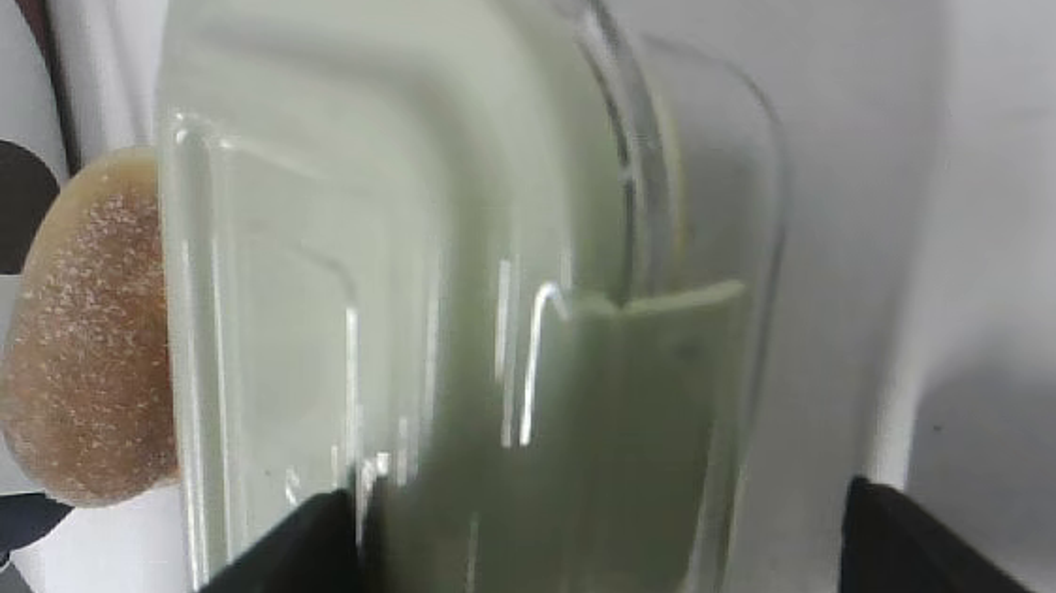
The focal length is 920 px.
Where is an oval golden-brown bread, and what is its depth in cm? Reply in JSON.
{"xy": [85, 375], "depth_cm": 23.8}
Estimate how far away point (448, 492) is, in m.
0.098
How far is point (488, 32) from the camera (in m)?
0.090
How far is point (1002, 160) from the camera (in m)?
0.112
